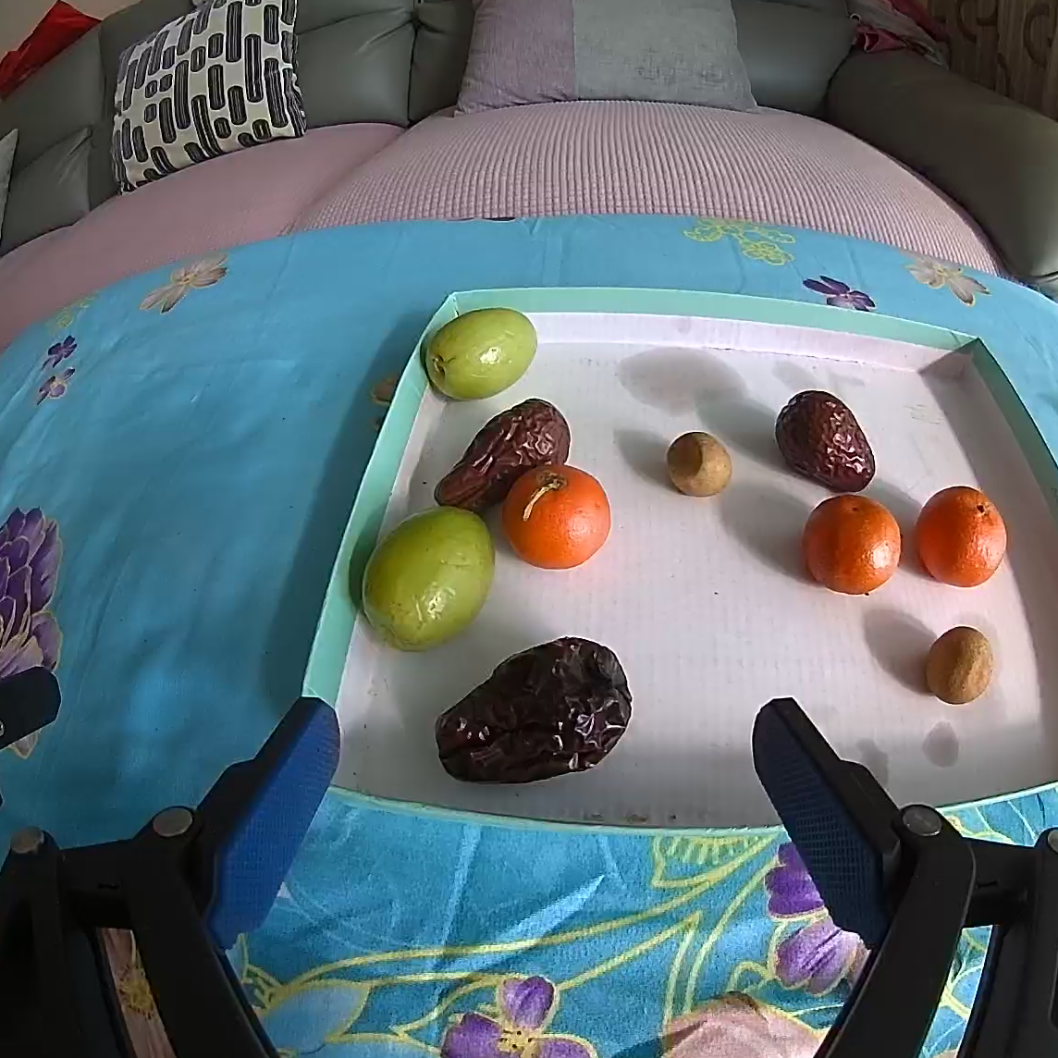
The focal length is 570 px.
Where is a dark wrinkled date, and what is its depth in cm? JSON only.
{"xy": [552, 708], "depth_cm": 14.2}
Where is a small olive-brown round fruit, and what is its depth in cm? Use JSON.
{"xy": [958, 667], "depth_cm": 14.5}
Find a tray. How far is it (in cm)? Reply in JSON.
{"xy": [701, 596], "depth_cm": 18.8}
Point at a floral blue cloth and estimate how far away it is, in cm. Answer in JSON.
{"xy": [130, 509], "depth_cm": 23.4}
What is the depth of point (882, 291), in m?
0.301
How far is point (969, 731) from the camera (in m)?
0.151
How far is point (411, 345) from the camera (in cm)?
28.6
